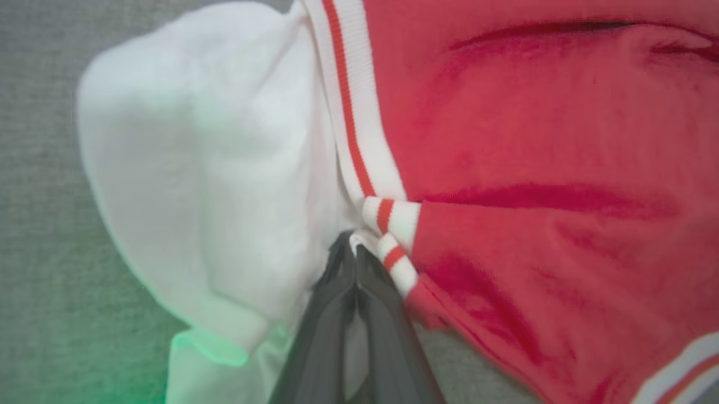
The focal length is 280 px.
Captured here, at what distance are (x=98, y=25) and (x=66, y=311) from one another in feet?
0.27

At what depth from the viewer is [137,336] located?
6.8cm

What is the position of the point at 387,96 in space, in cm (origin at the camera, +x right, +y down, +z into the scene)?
(1.1, -3.6, 10.1)

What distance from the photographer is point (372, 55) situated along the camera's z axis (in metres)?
0.10

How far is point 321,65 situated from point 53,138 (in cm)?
8.2

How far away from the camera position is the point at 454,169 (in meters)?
0.10

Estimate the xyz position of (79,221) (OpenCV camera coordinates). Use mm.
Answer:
(-72, 7, 68)

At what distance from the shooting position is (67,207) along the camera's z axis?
0.221 feet

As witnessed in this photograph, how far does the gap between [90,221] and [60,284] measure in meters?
0.02

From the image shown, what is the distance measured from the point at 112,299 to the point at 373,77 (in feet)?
0.34

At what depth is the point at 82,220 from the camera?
69 millimetres

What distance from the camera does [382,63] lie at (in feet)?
0.34

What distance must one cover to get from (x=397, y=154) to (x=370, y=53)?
39 mm

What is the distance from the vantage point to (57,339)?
60 mm

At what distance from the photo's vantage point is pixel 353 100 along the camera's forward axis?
0.334 feet

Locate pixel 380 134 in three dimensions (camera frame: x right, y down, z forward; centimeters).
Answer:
(0.8, -2.2, 10.1)

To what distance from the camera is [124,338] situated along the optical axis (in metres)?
0.07
